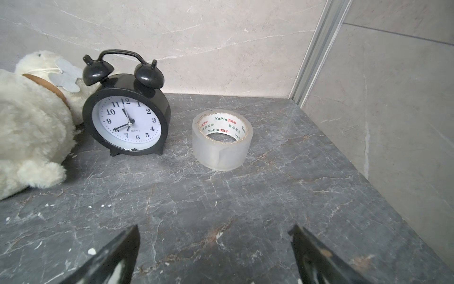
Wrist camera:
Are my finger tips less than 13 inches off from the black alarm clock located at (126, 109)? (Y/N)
Y.
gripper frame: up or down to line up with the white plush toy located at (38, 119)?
up
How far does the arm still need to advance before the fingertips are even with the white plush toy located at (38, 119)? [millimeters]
103
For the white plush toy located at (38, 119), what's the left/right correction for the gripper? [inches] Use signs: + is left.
7.9
